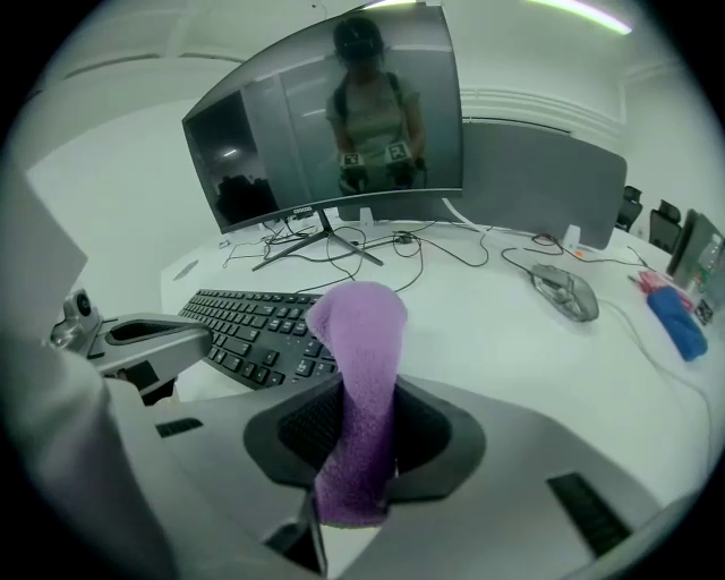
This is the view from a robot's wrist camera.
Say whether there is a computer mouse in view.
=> Yes, there is
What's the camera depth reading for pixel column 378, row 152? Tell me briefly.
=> Estimated at 23.6cm.
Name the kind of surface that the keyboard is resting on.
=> A white desk
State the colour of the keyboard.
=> The keyboard is black.
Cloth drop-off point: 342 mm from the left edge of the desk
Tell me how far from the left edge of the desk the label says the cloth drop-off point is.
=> The label puts the cloth drop-off point at 342 mm from the left edge of the desk.
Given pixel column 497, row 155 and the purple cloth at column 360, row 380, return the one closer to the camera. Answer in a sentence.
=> The nearer one is the purple cloth at column 360, row 380.
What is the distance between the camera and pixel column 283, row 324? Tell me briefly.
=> About 17.6cm from the camera.
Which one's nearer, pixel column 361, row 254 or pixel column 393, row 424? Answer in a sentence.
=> Pixel column 393, row 424 is nearer the lens.
